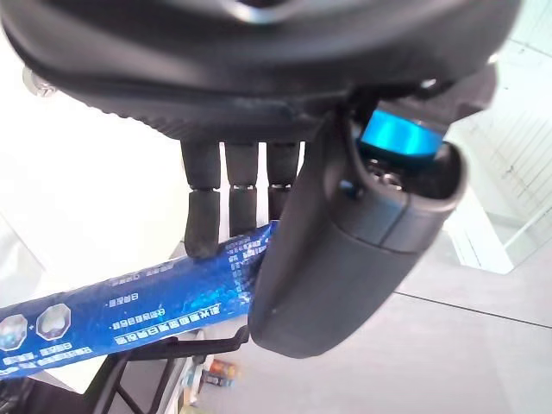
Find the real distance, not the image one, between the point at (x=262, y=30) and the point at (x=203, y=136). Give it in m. 0.045 meters.
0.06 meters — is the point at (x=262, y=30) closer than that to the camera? Yep.
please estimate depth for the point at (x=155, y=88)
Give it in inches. 1.9 inches.
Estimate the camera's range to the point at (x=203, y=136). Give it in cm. 7.8 centimeters.
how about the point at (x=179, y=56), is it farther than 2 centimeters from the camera Yep.
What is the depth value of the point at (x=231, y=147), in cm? 13.1 centimeters.
